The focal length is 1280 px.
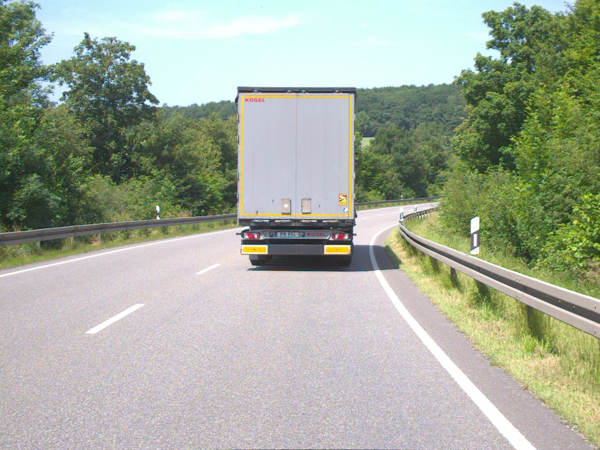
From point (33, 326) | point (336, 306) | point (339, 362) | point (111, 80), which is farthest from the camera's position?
point (111, 80)

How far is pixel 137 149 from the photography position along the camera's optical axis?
7430cm

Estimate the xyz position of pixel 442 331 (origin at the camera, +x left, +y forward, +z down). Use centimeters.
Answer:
(-171, 1540, 127)

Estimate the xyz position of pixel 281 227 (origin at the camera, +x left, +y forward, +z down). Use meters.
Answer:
(0.42, 29.02, 0.07)

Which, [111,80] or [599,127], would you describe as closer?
[599,127]

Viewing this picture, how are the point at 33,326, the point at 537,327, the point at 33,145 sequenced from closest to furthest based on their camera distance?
the point at 537,327, the point at 33,326, the point at 33,145

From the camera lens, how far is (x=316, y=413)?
935 cm

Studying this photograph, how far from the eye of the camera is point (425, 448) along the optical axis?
8.15 m

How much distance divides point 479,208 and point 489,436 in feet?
116

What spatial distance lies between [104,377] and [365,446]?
3.56 m

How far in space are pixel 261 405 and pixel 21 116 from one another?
3511 cm

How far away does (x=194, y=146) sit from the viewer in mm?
74344

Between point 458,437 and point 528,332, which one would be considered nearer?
point 458,437

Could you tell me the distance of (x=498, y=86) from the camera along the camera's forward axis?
60.5 metres

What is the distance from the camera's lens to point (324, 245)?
1106 inches

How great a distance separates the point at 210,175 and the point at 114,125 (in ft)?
25.4

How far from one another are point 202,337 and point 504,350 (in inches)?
137

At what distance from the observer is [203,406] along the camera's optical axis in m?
9.56

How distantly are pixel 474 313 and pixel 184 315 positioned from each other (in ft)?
12.9

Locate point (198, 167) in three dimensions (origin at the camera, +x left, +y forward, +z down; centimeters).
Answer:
(598, 7559, -334)

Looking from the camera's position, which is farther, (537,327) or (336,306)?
(336,306)

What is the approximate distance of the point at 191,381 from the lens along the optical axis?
10924 millimetres

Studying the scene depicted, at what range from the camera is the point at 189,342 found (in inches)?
550
